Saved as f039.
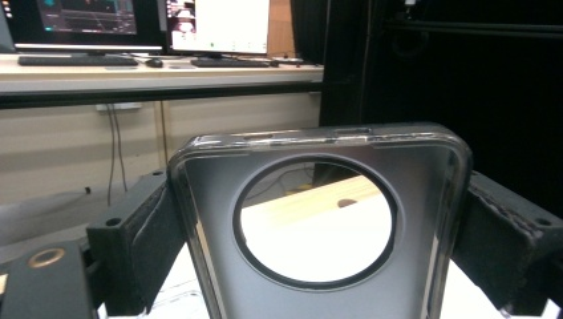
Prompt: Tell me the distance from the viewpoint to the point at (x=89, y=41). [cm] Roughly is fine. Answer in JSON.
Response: {"estimate_cm": 137}

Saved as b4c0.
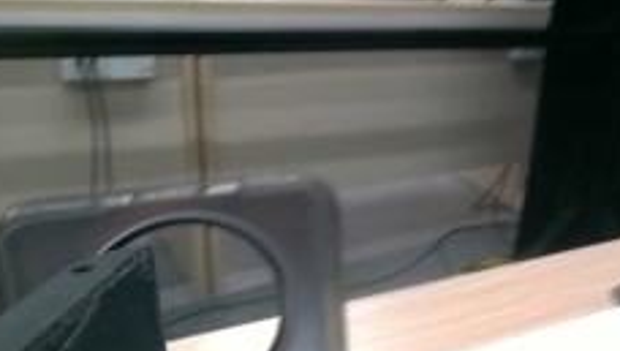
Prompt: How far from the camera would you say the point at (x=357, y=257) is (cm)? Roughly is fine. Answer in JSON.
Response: {"estimate_cm": 181}

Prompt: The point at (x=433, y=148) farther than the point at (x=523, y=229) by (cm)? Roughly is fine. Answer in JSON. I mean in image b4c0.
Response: {"estimate_cm": 31}

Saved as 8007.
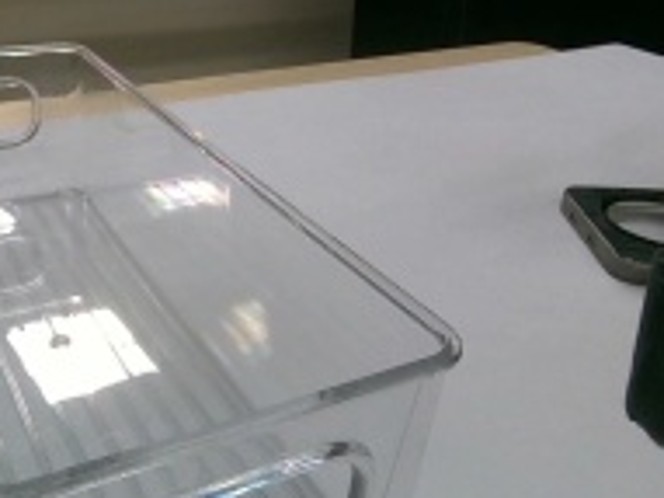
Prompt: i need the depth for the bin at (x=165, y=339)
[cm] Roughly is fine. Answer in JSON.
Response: {"estimate_cm": 27}

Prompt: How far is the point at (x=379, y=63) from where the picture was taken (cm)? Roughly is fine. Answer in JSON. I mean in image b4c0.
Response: {"estimate_cm": 160}

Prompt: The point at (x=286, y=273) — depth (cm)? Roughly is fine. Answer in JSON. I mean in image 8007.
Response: {"estimate_cm": 20}

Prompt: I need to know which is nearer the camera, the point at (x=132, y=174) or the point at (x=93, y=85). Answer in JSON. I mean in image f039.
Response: {"estimate": "point at (x=93, y=85)"}

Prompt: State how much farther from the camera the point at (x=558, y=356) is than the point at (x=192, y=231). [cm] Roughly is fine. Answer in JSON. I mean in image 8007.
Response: {"estimate_cm": 4}

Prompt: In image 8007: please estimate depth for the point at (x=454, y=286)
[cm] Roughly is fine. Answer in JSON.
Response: {"estimate_cm": 33}

